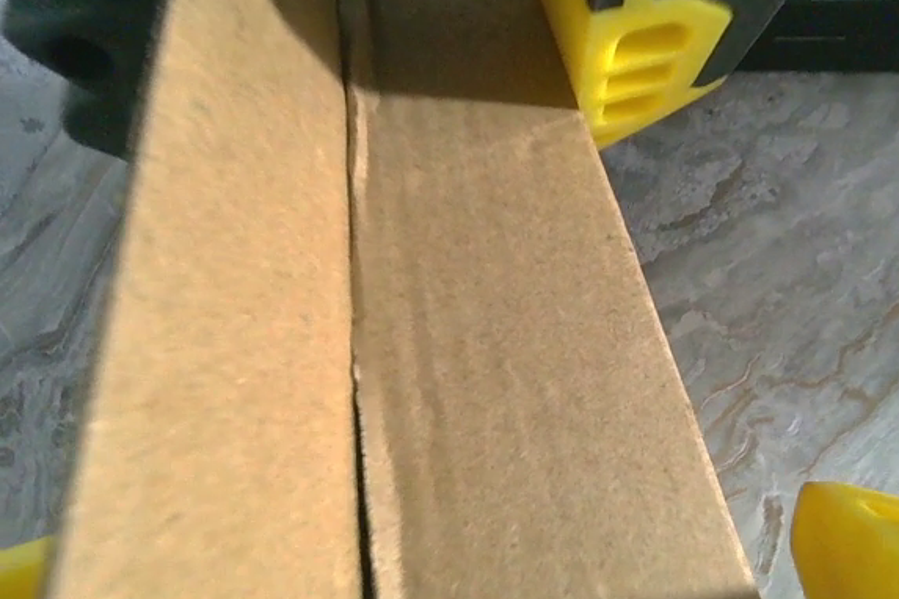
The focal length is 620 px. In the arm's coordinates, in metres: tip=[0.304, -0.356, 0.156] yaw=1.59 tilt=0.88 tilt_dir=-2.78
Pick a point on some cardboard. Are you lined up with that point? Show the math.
Cardboard: pixel (553, 529)
Where the gripper would land if lowered vertically: (518, 522)
Offset right in the image ≈ 0.013 m
Offset up in the image ≈ 0.000 m
Image right, in the arm's axes = (cos(yaw), sin(yaw)) = (cos(1.59), sin(1.59)) = (-0.019, 1.000)
Image up, in the arm's axes = (-sin(yaw), cos(yaw)) = (-1.000, -0.019)
Move = offset right × image right + offset up × image up = 0.013 × (-0.019, 1.000) + 0.000 × (-1.000, -0.019) = (0.000, 0.013) m
Goal = tip + move = (0.304, -0.356) + (0.000, 0.013) = (0.304, -0.343) m
Distance to move = √(0.000² + 0.013²) = 0.013 m
Lined up (within 0.02 m)? 0.013 < 0.02, so yes
